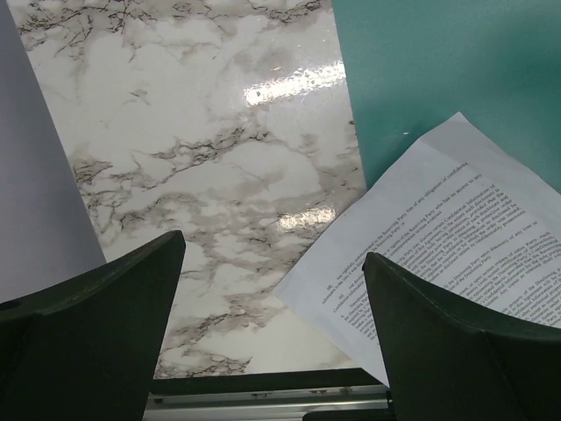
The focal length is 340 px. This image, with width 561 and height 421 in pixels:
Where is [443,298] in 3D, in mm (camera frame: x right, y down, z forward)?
(43, 22, 91)

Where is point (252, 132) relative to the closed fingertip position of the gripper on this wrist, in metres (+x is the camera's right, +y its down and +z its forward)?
(-0.018, -0.083, 0.120)

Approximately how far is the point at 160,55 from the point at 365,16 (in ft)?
0.50

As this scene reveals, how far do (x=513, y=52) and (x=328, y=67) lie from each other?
121 millimetres

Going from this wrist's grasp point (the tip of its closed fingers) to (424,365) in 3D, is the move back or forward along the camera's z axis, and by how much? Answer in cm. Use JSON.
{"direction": "back", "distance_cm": 6.3}

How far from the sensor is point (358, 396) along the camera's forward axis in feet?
1.11

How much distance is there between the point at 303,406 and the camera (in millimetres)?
349

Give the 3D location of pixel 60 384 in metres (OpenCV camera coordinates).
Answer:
(-0.047, 0.036, 0.072)

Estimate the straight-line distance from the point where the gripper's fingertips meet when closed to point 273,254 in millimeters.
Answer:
150

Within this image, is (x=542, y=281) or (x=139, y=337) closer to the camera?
(x=139, y=337)

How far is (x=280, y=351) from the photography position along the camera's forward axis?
12.96 inches

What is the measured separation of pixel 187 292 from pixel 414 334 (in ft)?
0.88

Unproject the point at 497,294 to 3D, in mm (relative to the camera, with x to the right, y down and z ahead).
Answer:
(174, 64, 275)

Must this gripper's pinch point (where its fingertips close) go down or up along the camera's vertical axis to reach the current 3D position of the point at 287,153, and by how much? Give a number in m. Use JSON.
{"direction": "up", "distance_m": 0.067}

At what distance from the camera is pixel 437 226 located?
0.27m

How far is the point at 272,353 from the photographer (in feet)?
1.09

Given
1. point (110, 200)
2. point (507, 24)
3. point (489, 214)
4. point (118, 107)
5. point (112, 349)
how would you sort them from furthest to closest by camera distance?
point (110, 200), point (118, 107), point (489, 214), point (507, 24), point (112, 349)

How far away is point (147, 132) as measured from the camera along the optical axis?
0.929 ft

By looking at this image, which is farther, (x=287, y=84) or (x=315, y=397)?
(x=315, y=397)

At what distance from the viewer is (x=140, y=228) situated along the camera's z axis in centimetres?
31.3

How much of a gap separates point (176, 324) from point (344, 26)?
30.1 centimetres

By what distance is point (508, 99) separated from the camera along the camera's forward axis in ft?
0.76

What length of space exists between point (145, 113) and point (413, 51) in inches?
8.23

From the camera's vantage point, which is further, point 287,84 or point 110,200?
point 110,200

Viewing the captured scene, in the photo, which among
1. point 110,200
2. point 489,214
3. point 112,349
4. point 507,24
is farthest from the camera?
point 110,200

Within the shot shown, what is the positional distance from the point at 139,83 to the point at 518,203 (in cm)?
30.5

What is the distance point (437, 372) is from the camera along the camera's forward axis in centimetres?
7.8
